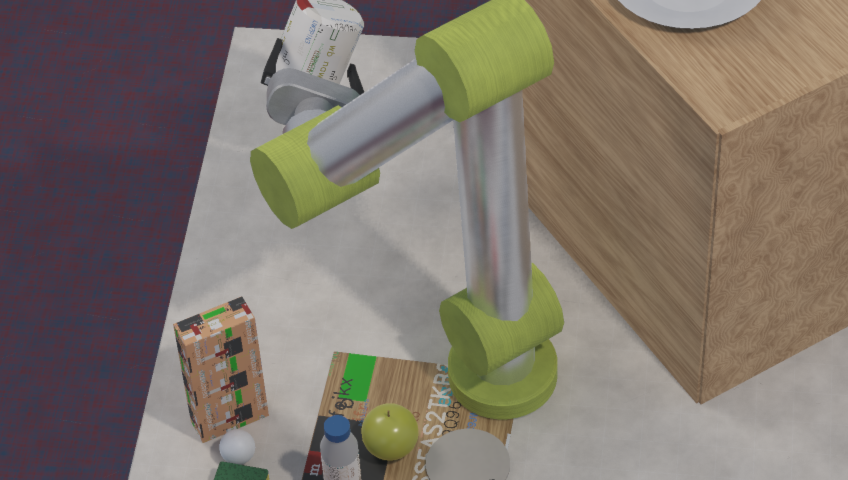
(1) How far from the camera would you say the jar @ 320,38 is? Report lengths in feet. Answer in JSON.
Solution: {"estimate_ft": 10.1}
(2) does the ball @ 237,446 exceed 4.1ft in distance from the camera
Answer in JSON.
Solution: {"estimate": true}
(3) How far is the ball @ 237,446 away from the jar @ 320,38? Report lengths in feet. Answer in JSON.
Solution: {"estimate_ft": 1.7}
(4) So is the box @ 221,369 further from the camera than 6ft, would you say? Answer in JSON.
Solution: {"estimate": true}
